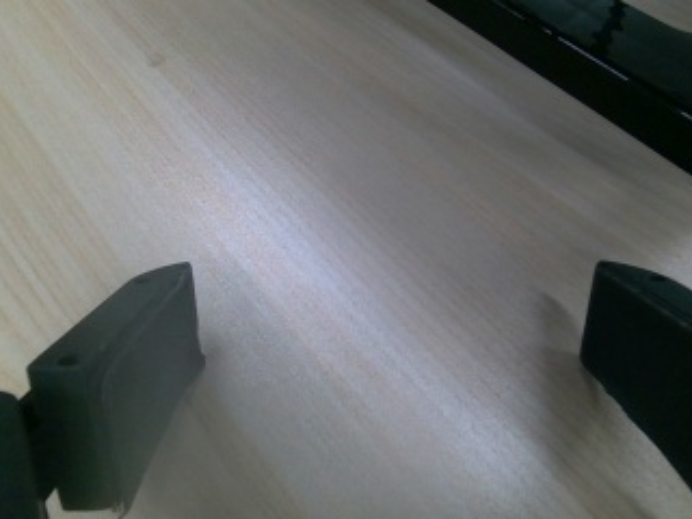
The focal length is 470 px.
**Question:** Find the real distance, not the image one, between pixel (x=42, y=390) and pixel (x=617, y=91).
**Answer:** 14.2 centimetres

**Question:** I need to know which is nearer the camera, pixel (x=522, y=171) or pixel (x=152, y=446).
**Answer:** pixel (x=152, y=446)

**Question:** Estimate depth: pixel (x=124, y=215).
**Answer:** 12.2 centimetres

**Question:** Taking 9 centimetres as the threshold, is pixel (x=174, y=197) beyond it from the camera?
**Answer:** yes

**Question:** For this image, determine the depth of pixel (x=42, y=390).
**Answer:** 5.5 centimetres

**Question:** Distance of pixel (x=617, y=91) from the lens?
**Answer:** 12.5 centimetres

